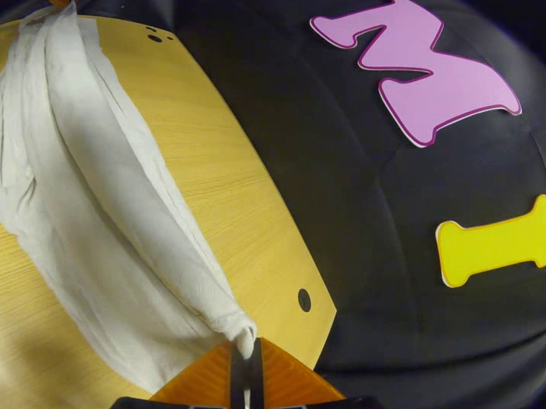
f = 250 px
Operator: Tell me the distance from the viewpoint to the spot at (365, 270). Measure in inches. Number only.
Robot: 21.1
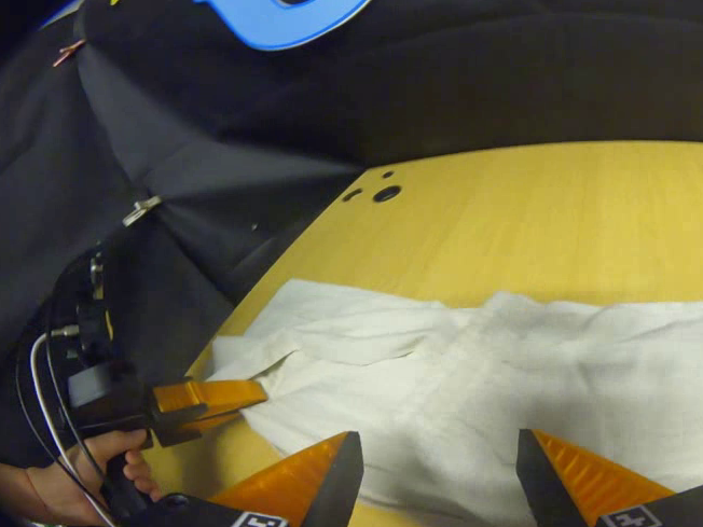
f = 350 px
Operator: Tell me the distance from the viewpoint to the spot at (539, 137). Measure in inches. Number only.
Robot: 18.7
